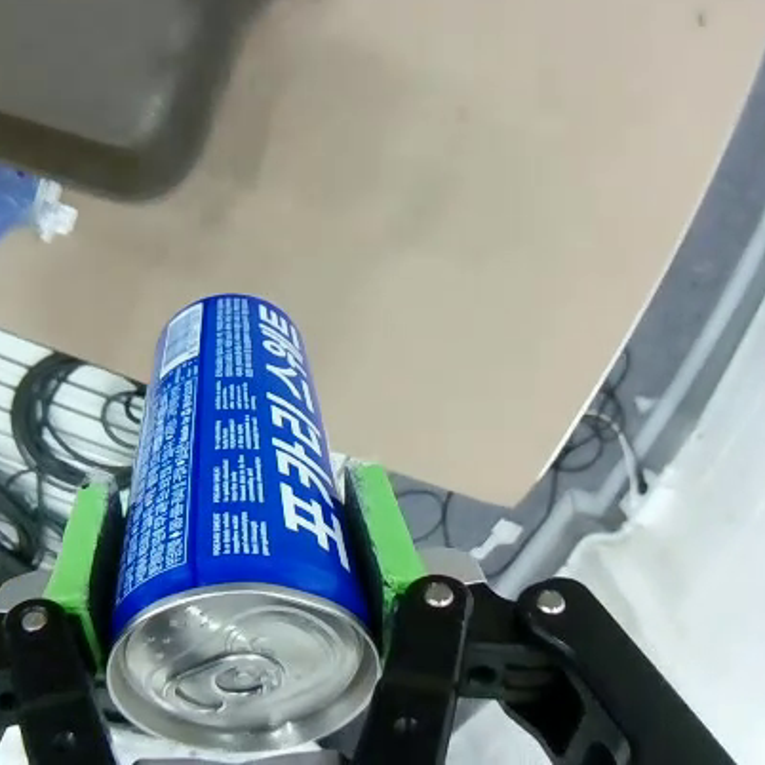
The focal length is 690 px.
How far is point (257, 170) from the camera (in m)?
0.483
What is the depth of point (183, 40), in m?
0.308
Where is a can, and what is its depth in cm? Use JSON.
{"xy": [242, 651], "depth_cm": 10.3}
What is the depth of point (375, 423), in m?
0.570
